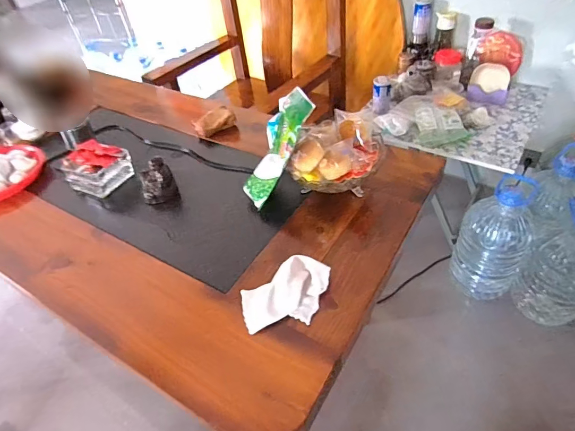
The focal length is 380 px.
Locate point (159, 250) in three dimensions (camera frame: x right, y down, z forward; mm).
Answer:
(-283, 79, 855)

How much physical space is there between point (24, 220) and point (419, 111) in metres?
1.186

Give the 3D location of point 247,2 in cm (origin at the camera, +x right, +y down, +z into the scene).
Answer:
(-18.3, -98.7, 177.7)

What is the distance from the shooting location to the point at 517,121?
1.258 metres

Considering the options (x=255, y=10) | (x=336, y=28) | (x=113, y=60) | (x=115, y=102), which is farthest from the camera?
(x=113, y=60)

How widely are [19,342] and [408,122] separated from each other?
1720 millimetres

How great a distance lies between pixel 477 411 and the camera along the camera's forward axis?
4.486 feet

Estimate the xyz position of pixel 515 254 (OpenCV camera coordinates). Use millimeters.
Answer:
(760, 130, 1235)

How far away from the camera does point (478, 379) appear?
138.1cm

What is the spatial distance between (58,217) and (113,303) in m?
0.340

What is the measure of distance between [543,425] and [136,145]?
164.8cm

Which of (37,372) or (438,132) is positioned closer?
(438,132)

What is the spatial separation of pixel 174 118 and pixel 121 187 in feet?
1.438

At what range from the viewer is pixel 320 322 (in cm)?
65.6

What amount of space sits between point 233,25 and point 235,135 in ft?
3.281

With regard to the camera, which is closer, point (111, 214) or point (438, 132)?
point (111, 214)

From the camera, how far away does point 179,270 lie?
2.617 feet

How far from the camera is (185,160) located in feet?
3.559

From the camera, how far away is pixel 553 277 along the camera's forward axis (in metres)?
1.172

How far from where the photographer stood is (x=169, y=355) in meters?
0.653

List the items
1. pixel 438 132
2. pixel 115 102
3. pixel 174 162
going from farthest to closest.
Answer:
pixel 115 102, pixel 438 132, pixel 174 162

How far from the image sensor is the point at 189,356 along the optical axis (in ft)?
2.114

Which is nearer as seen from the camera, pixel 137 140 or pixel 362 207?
pixel 362 207
